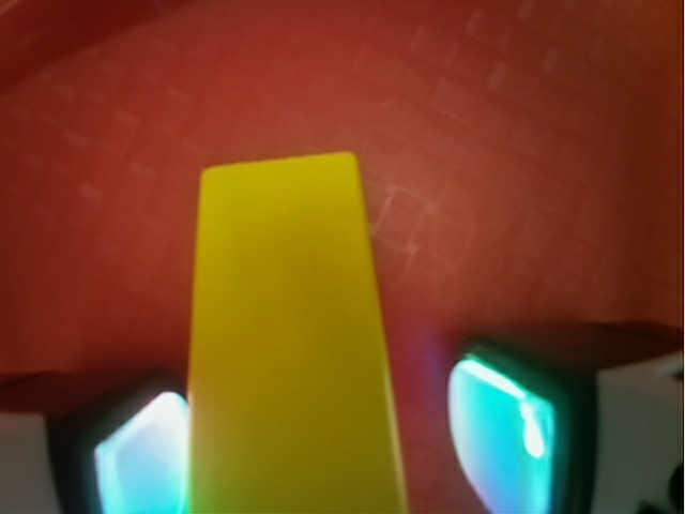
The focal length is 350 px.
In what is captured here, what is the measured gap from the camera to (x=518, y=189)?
0.292 feet

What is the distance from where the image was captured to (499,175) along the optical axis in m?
0.089

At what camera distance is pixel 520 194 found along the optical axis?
8.9cm

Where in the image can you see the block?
(285,320)
